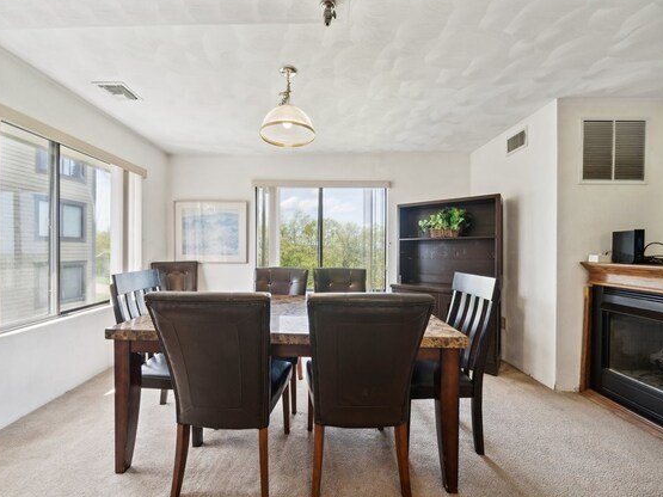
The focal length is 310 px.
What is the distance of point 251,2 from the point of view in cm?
131

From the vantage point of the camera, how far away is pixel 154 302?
1.16 metres

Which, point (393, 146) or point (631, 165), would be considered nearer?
point (631, 165)

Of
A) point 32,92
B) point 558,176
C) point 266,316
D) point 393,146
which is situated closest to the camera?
point 266,316

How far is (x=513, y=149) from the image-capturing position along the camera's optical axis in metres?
3.15

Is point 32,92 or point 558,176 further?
point 558,176

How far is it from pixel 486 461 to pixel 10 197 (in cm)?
338

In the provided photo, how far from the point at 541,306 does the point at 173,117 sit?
147 inches

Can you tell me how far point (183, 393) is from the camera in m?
1.31

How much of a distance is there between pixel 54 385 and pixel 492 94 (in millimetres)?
4055

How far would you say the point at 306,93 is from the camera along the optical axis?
2364mm

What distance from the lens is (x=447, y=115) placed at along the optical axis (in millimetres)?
2862

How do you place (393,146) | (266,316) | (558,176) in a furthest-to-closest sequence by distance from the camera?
(393,146)
(558,176)
(266,316)

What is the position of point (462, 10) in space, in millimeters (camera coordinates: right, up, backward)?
(657, 1208, -1580)

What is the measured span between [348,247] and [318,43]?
8.53ft

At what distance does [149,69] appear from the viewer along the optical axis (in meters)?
2.01

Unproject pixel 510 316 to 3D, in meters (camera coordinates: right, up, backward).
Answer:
(1.78, -0.67, -3.19)

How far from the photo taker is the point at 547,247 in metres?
2.72

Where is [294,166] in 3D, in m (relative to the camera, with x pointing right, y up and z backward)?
(-0.50, 1.06, -3.93)

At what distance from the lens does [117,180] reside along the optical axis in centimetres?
298

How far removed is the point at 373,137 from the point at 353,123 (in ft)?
1.56

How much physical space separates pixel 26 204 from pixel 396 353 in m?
2.65
